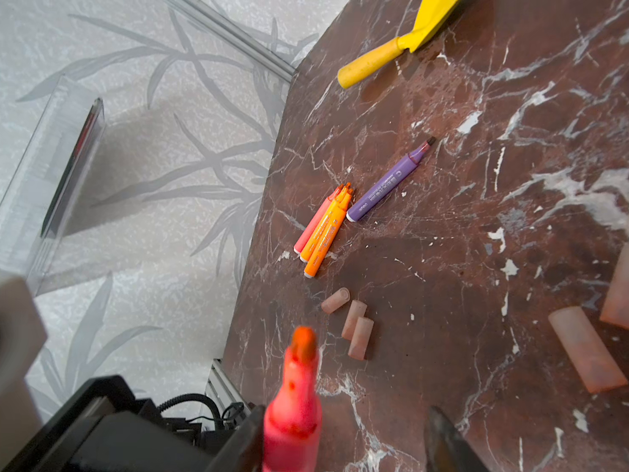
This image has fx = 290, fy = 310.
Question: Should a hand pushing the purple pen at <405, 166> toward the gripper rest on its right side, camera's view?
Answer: Yes.

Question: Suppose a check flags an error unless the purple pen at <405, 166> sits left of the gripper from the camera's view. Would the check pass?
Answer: No.

